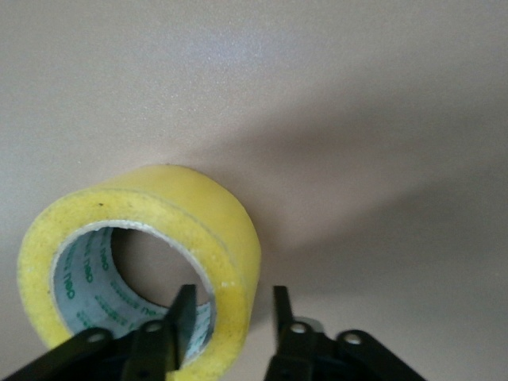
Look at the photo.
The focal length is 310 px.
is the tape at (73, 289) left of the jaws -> Yep
